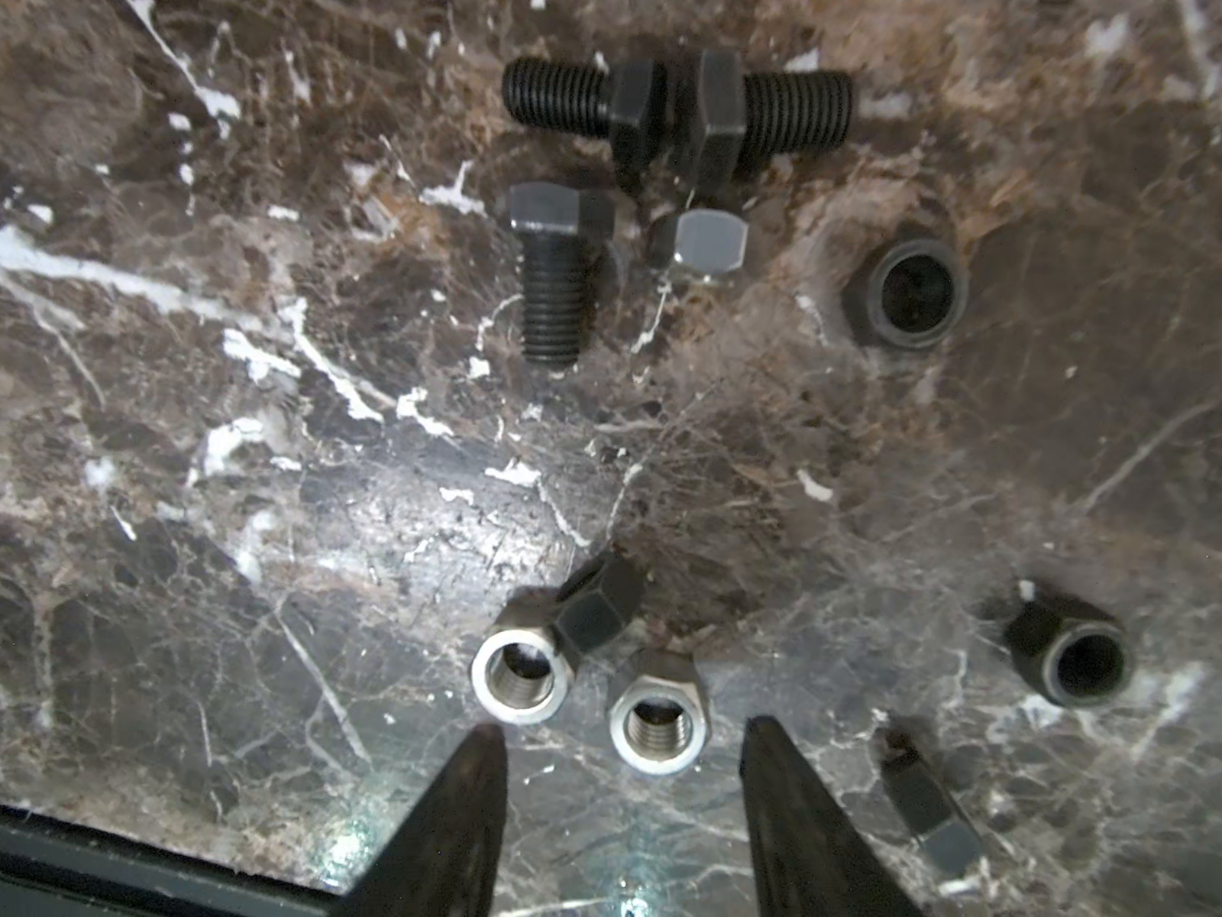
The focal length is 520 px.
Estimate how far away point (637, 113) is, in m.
0.097
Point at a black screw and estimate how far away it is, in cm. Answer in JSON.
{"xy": [563, 221], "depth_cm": 9.7}
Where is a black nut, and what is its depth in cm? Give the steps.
Location: (599, 600)
Endpoints: (562, 638), (634, 566)
Size in the image = √((634 - 562)² + (638 - 566)²) = 102 px
True size ≈ 2.2 cm
Depth = focal length · true size / size in the image = 520 · 2.2 / 102 = 11.2 cm
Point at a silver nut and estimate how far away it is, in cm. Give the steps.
Location: (654, 701)
Endpoints: (607, 718), (707, 705)
Size in the image = √((707 - 607)² + (718 - 705)²) = 101 px
True size ≈ 2.4 cm
Depth = focal length · true size / size in the image = 520 · 2.4 / 101 = 12.4 cm
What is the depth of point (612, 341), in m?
0.122
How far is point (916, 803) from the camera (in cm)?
12.0
